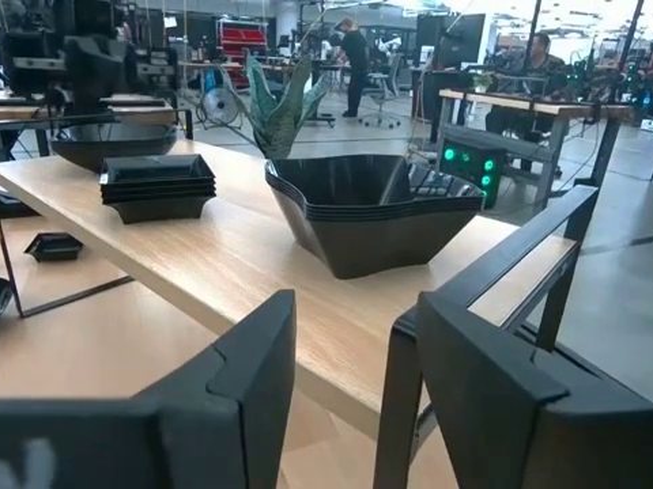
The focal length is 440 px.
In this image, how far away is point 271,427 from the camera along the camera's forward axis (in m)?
0.079

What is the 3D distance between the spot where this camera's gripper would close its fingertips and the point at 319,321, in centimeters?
7.0

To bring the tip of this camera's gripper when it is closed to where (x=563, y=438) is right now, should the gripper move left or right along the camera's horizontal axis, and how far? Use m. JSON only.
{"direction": "right", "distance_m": 0.022}

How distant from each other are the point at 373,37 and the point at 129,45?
407.6cm

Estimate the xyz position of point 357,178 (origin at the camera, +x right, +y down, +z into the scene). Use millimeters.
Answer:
(18, -38, 258)

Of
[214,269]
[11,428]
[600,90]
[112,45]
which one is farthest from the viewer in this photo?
[600,90]

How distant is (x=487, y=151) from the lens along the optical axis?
3.231 metres

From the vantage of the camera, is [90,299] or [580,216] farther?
[90,299]

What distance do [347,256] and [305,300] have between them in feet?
0.094

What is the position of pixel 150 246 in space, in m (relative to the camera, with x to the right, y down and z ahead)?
(-0.093, 0.001, 0.228)

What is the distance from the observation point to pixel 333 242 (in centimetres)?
19.6

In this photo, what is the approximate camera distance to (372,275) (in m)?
0.215

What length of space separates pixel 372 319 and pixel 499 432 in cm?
11.3

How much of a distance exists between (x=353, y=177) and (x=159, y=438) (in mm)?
232

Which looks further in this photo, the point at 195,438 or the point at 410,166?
the point at 410,166

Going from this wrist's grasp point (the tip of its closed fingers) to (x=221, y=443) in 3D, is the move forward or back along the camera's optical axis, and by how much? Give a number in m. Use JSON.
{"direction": "back", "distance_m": 0.059}

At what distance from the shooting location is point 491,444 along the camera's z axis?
71mm

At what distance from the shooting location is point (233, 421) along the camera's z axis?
5.5 cm

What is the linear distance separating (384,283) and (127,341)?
0.256 m

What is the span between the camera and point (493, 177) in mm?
3265

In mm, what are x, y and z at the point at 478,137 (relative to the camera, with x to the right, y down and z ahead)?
(1101, -777, 3243)

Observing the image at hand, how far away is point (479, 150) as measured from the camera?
128.57 inches

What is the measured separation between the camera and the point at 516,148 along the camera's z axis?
3057mm

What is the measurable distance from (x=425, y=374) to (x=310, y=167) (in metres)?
0.169

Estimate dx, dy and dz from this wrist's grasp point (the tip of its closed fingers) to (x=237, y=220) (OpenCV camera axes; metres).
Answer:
(-0.062, -0.034, 0.160)

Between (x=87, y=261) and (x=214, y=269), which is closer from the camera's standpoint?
(x=214, y=269)

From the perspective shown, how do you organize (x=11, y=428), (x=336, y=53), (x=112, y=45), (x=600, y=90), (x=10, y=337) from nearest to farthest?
(x=11, y=428), (x=10, y=337), (x=112, y=45), (x=600, y=90), (x=336, y=53)
